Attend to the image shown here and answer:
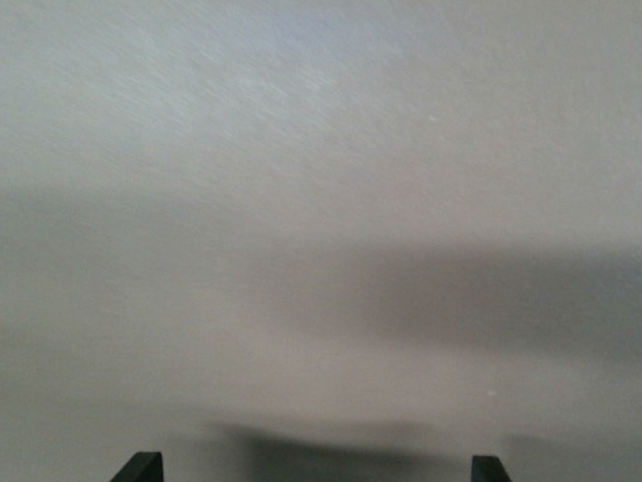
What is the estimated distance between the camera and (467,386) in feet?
0.51

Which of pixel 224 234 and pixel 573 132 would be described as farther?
pixel 224 234

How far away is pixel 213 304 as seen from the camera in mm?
165

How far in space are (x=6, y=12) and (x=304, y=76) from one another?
0.303 ft

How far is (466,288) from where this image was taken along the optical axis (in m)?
0.15

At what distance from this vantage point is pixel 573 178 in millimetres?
143

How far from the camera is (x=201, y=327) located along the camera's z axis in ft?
0.55

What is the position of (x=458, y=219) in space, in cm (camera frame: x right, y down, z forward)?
(3.9, -0.6, 14.9)

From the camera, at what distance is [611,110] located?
139mm

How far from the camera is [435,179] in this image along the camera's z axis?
0.490ft

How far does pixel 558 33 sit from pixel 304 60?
69mm

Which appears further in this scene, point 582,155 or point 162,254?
point 162,254

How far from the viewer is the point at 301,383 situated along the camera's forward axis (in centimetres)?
16.3

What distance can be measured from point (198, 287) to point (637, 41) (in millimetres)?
142

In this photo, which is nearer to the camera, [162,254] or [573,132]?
[573,132]

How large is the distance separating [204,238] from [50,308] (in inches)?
2.29

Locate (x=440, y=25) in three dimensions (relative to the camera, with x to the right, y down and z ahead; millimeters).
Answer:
(33, -59, 145)

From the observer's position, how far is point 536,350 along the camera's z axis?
0.15 meters

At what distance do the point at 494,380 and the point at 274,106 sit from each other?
0.340ft

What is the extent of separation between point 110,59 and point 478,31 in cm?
10.6

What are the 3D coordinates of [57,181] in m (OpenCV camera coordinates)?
(-0.081, -0.018, 0.169)
